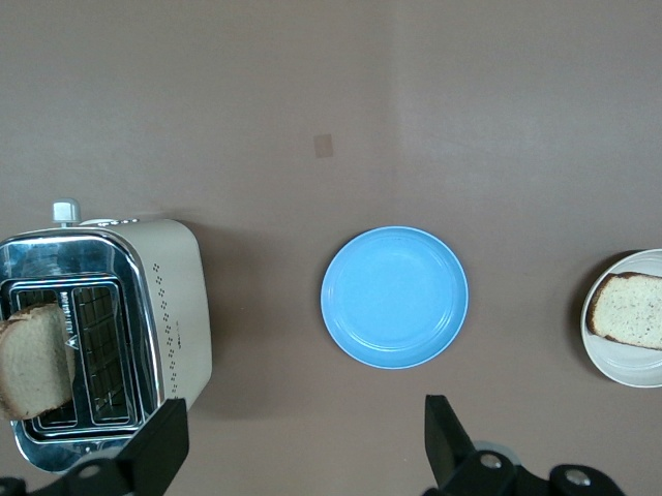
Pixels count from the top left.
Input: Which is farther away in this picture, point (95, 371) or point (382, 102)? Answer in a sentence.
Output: Point (382, 102) sits farther back.
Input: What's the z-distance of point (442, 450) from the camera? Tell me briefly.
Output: About 12.3 cm from the camera.
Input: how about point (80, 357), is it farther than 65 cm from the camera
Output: No.
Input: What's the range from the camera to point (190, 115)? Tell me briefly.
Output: Close to 52.7 cm.
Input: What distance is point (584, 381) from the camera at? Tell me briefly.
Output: Roughly 58.4 cm.
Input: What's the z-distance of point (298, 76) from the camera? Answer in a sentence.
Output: It's 52.1 cm away.
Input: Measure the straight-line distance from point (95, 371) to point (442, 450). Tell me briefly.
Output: Estimated: 40.3 cm.
